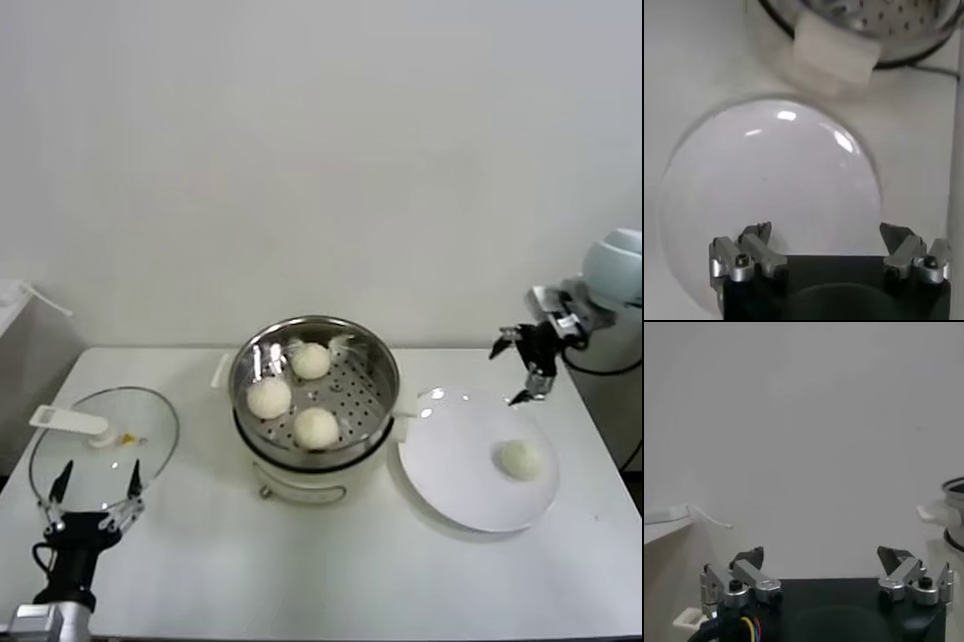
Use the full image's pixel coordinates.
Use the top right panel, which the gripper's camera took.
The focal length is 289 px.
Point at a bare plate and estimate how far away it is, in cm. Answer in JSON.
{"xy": [766, 191], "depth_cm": 43.0}
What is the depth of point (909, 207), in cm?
48.0
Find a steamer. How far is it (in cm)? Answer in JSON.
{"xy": [906, 22], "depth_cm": 35.2}
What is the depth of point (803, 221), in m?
0.436
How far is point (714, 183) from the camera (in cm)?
41.3
